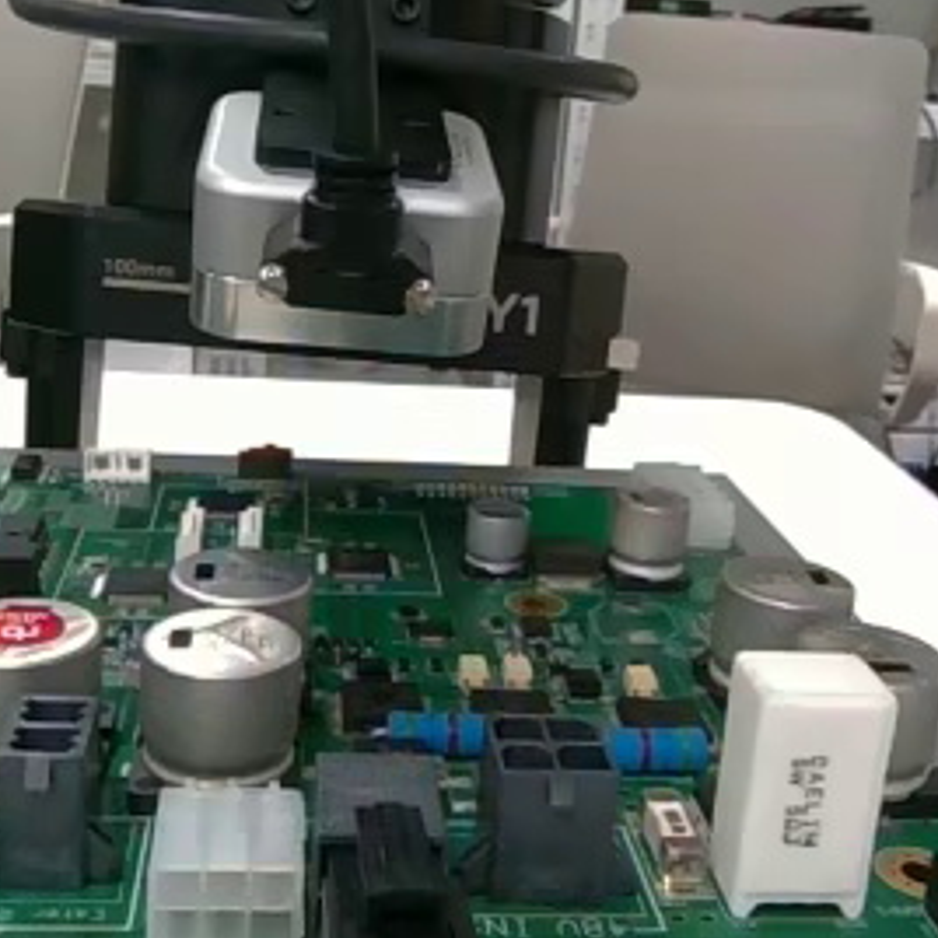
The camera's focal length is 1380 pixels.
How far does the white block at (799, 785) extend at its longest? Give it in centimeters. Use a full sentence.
The estimated length of the white block at (799, 785) is 2.5 cm.
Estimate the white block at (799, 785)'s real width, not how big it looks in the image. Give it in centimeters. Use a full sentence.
A gripper closing on the white block at (799, 785) needs an opening of about 1.7 cm.
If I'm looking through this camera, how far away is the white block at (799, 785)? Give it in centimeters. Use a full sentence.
The distance from the camera to the white block at (799, 785) is 13.7 cm.
